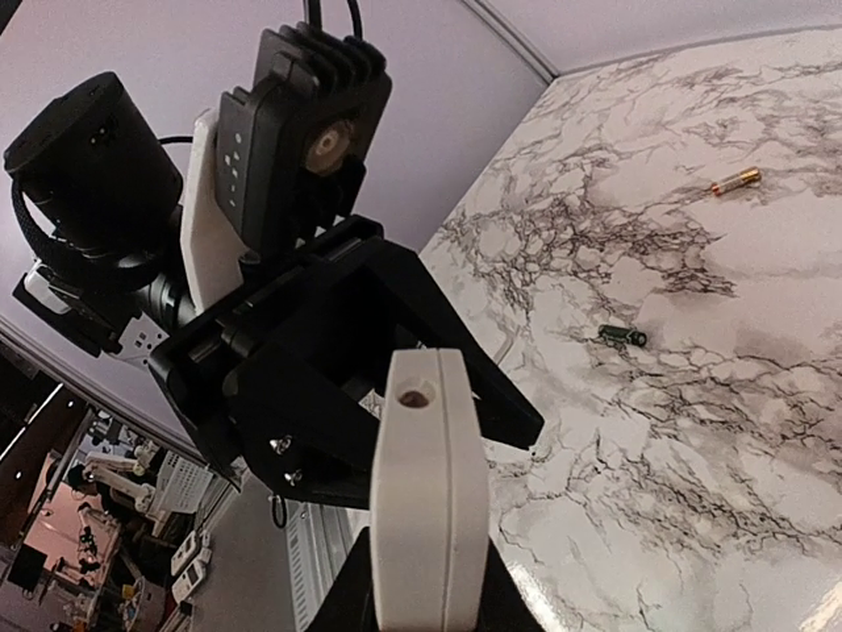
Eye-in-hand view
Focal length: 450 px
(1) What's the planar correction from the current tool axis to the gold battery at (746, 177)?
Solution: 0.258 meters right, then 0.060 meters up
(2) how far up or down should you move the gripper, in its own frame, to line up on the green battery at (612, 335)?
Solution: 0.069 meters down
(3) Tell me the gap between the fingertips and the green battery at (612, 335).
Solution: 0.272 meters
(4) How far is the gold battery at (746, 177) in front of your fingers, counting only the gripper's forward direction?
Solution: 0.230 meters
